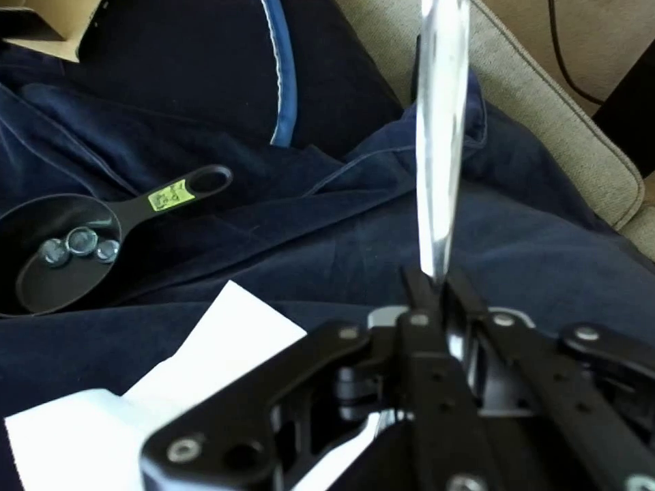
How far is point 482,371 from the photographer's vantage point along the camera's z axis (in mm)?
125

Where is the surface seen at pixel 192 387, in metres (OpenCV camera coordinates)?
(-0.074, 0.078, 0.277)

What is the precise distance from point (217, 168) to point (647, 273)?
1.019 ft

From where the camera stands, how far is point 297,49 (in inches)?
17.04

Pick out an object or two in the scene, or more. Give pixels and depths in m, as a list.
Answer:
- silver spoon (441, 123): 0.155 m
- paper (76, 443): 0.263 m
- dark blue cloth (335, 239): 0.344 m
- black pan (1, 253): 0.324 m
- cardboard box (59, 24): 0.391 m

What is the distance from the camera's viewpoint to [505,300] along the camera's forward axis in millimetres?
314

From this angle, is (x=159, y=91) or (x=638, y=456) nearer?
(x=638, y=456)

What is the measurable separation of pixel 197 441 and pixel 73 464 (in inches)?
8.58

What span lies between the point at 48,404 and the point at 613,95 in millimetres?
625

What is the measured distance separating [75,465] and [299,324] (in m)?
0.13

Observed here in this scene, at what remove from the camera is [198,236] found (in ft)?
1.12

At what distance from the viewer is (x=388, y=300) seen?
0.31m

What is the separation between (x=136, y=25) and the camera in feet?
1.33

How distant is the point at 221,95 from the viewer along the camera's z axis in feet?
1.30

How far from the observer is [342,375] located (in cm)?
11.3

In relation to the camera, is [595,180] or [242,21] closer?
[242,21]

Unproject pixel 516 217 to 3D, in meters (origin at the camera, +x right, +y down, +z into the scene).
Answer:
(0.146, -0.022, 0.383)

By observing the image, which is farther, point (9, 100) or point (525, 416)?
point (9, 100)
